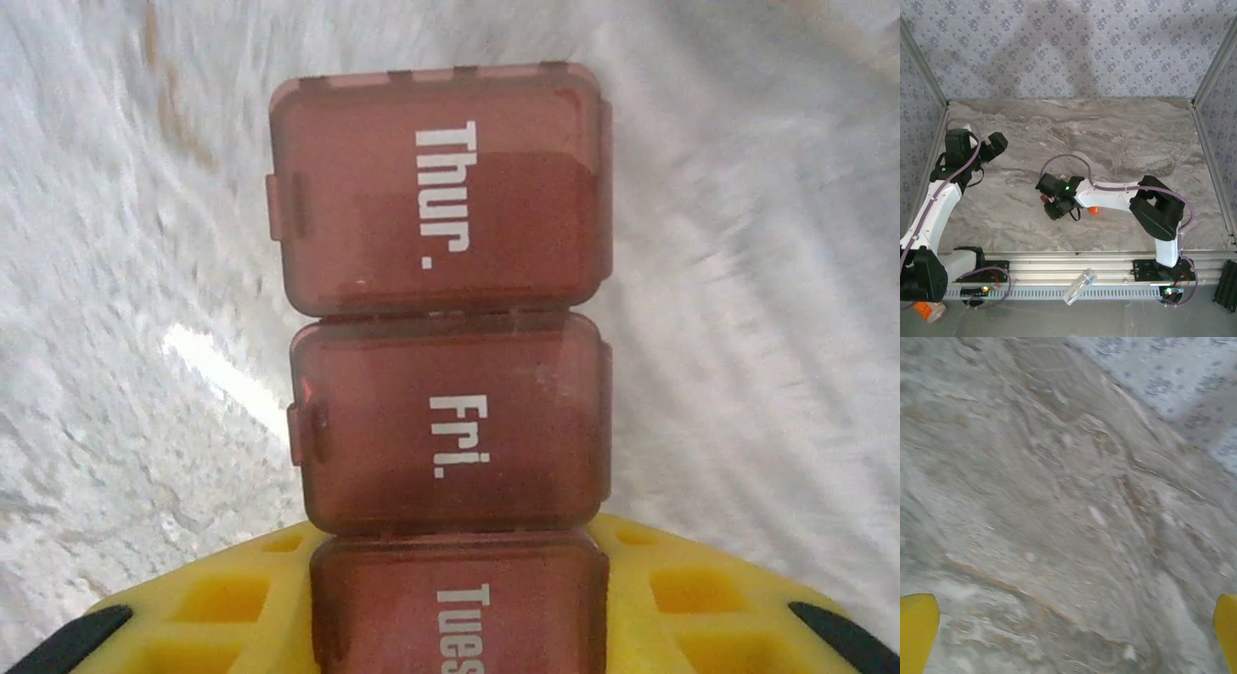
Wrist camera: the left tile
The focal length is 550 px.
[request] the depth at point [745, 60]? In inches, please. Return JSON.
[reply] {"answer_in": 3.9}
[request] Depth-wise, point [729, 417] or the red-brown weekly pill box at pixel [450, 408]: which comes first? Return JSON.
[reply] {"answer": "red-brown weekly pill box at pixel [450, 408]"}
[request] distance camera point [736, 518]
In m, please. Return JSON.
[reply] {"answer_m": 0.111}
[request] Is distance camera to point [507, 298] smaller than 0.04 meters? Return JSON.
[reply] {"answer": false}
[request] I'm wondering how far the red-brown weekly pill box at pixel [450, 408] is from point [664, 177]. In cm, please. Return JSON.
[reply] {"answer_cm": 6.7}
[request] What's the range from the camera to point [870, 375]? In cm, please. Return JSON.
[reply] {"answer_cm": 10.6}
